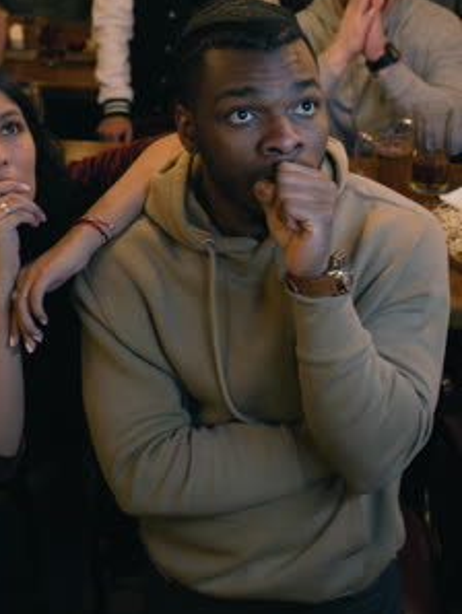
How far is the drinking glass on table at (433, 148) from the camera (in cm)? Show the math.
Edges: (431, 112), (429, 196)
Physical span ≈ 19.3 cm
Span in the image = √((431 − 429)² + (196 − 112)²) = 84 px
Focal length ≈ 1010 px
Distance from the camera = focal length × physical span / span in the image = 1010 × 19.3 / 84 = 232.1 cm
